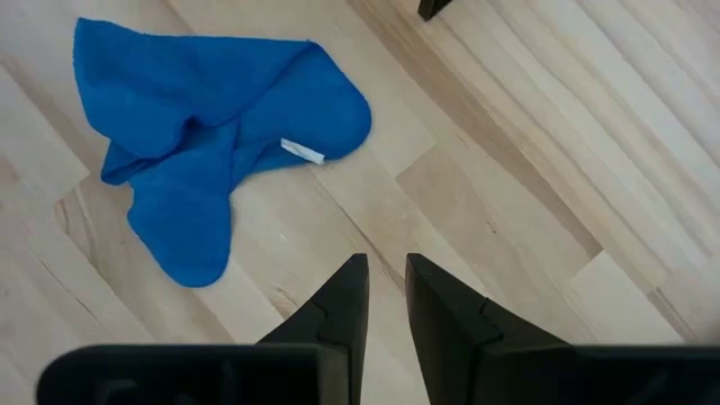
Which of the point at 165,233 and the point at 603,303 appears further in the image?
the point at 603,303

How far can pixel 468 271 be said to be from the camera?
28.9 centimetres

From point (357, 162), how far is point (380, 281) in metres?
0.097

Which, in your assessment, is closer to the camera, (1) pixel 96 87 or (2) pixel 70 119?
(1) pixel 96 87

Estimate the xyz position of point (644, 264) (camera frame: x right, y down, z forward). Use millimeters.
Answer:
(231, 49, 289)

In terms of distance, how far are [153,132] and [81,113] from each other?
0.281ft

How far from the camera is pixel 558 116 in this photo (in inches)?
11.52

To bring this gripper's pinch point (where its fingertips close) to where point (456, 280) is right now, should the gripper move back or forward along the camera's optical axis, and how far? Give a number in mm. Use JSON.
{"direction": "back", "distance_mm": 25}

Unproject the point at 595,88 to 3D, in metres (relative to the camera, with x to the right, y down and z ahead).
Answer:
(0.195, -0.094, 0.293)

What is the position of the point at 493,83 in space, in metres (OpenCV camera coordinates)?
(0.111, -0.098, 0.294)

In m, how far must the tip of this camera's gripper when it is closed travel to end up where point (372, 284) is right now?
0.185

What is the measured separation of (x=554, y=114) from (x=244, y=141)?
25.0cm

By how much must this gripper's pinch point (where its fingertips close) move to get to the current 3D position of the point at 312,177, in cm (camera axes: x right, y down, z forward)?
(-4.6, -4.0, 18.2)

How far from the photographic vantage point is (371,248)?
0.289 m

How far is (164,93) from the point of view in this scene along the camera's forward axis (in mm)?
265

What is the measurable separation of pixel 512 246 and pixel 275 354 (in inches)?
11.33

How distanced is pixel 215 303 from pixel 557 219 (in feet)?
0.924

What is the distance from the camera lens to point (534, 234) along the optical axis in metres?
0.290

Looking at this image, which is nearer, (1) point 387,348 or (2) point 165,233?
(2) point 165,233

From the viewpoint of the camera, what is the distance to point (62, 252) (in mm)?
288

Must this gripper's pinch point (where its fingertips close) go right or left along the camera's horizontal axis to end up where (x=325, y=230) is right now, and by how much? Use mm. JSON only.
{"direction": "left", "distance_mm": 35}

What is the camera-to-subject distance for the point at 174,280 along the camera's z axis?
0.917 ft

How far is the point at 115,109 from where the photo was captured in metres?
0.255

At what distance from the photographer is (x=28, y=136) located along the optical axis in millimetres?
292

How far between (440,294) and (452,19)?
28.4cm
